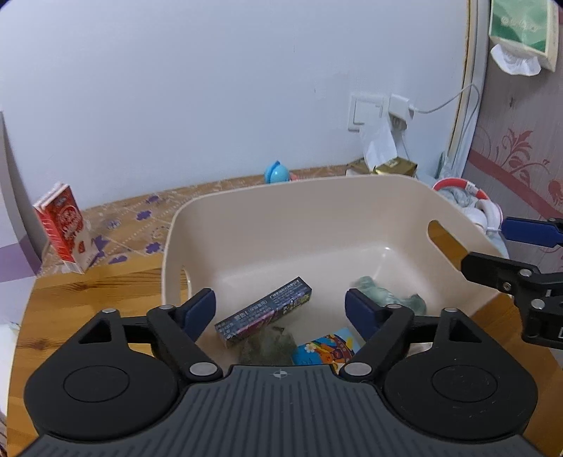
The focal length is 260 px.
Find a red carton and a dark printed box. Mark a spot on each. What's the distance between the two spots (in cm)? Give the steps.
Red carton: pixel (59, 214), depth ≈ 26.3 cm
Dark printed box: pixel (233, 329), depth ≈ 24.4 cm
Gap across the image ≈ 28.3 cm
Depth gap = 26.3 - 24.4 = 1.9 cm
Total distance = √(gap across the image² + depth gap²) = √(28.3² + 1.9²) = 28.4 cm
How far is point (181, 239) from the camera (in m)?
0.236
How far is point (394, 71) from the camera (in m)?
0.495
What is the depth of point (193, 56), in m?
0.381
